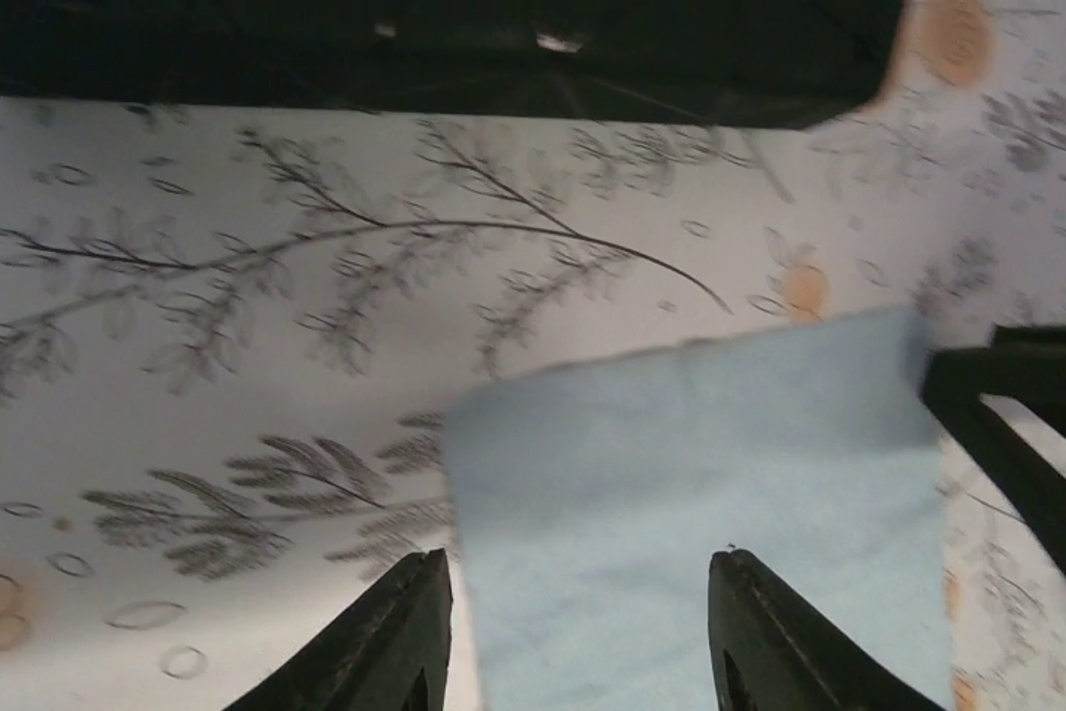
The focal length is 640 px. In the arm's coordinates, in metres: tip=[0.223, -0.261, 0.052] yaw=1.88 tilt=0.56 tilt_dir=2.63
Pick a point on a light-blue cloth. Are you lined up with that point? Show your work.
Light-blue cloth: pixel (635, 462)
Where the gripper would land: (491, 504)
Error right in the image ≈ 0.034 m
Error up in the image ≈ 0.006 m
Image right, in the arm's axes = (cos(yaw), sin(yaw)) = (cos(1.88), sin(1.88)) = (-0.304, 0.953)
Image up, in the arm's axes = (-sin(yaw), cos(yaw)) = (-0.953, -0.304)
Move = error right × image right + error up × image up = 0.034 × (-0.304, 0.953) + 0.006 × (-0.953, -0.304) = (-0.016, 0.031) m
New position = tip + move = (0.223, -0.261) + (-0.016, 0.031) = (0.207, -0.230) m
Distance to move = √((-0.016)² + 0.031²) = 0.035 m
Lined up (within 0.02 m)? 0.035 ≥ 0.02, so no
